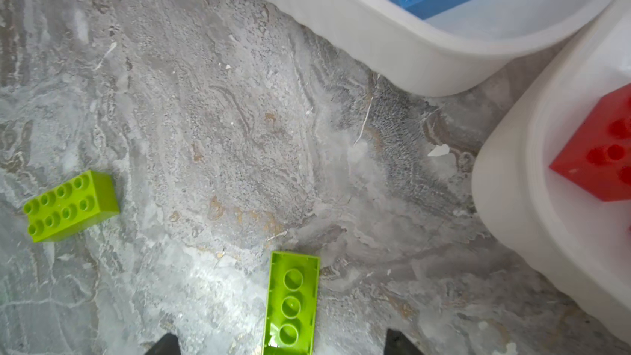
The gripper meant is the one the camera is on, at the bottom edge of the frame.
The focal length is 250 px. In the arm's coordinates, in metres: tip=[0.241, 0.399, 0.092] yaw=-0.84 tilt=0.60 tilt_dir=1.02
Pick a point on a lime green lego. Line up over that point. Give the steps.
Lime green lego: pixel (81, 203)
Where the gripper would land: (305, 302)
Gap right in the image ≈ -0.163 m
Gap up in the image ≈ 0.060 m
Image right, in the arm's axes = (cos(yaw), sin(yaw)) = (cos(-0.84), sin(-0.84)) = (0.667, -0.745)
Image up, in the arm's axes = (-sin(yaw), cos(yaw)) = (0.745, 0.667)
Move = gap right × image right + gap up × image up = -0.163 × (0.667, -0.745) + 0.060 × (0.745, 0.667) = (-0.064, 0.161) m
New position = tip + move = (0.241, 0.399) + (-0.064, 0.161) = (0.177, 0.560) m
Length of the move = √((-0.064)² + 0.161²) = 0.173 m
Already lined up (within 0.02 m)? 0.173 ≥ 0.02, so no
